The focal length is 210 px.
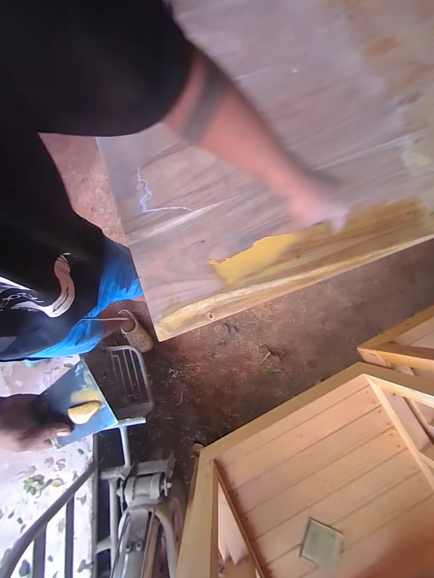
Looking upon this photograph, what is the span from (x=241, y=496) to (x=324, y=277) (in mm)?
819

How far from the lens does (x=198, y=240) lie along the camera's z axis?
44.1cm

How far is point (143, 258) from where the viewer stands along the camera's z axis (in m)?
0.436

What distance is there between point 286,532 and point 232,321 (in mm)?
799

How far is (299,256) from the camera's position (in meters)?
0.434

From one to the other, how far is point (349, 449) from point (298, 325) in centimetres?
55.1

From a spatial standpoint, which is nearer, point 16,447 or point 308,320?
point 16,447

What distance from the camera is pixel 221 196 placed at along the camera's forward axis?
0.458 m

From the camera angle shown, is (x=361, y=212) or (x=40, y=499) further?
(x=40, y=499)

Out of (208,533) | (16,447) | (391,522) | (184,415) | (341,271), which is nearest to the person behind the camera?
(16,447)

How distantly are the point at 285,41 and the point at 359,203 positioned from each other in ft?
1.570

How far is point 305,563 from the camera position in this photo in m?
0.679

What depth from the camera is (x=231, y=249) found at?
436 mm

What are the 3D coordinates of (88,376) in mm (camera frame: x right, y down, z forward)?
(-209, 141, 335)

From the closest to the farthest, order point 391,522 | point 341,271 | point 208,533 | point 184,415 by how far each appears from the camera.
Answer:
1. point 341,271
2. point 208,533
3. point 391,522
4. point 184,415

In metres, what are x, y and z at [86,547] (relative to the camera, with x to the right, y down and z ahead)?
(-0.435, 0.859, 0.695)

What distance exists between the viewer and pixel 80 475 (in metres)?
0.731

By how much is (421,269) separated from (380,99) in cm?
107.5

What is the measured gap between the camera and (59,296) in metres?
0.274

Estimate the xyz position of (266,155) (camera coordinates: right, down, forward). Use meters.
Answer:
(0.064, -0.174, 0.266)

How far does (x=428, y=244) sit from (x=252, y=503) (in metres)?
1.528

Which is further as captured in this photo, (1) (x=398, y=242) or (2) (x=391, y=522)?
(2) (x=391, y=522)

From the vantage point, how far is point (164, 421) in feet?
3.584
